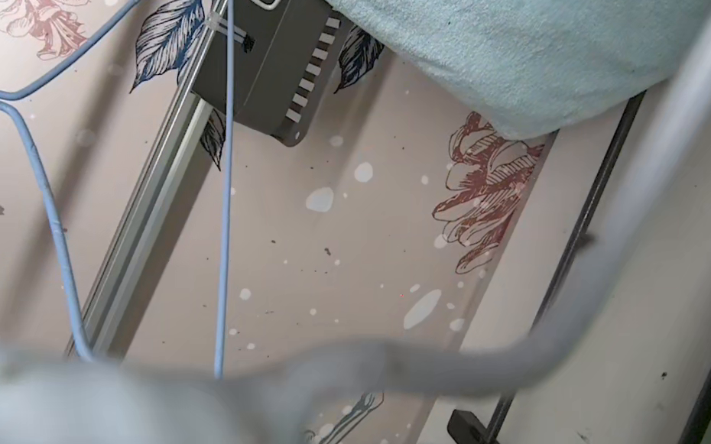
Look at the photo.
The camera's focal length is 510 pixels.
Please identify which of the surface at <644, 354> and the surface at <5, 369> is nearest the camera. Answer in a sentence.
Between the surface at <5, 369> and the surface at <644, 354>, the nearer to the camera turns out to be the surface at <5, 369>.
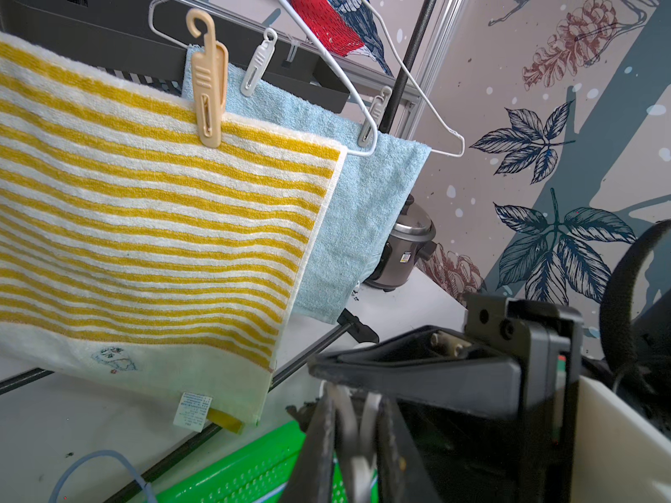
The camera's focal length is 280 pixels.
Please identify which of the surface at <321, 263> and the surface at <267, 462> is nearest the camera. Answer in a sentence.
Between the surface at <267, 462> and the surface at <321, 263>, the nearer to the camera turns out to be the surface at <267, 462>.
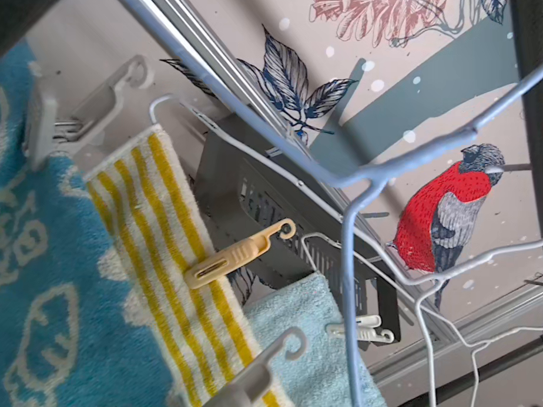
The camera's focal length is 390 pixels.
Please identify which of the surface at <23, 354> and the surface at <146, 300> is nearest the camera. Answer in a sentence.
Between the surface at <146, 300> and the surface at <23, 354>, the nearer to the camera turns out to be the surface at <23, 354>.
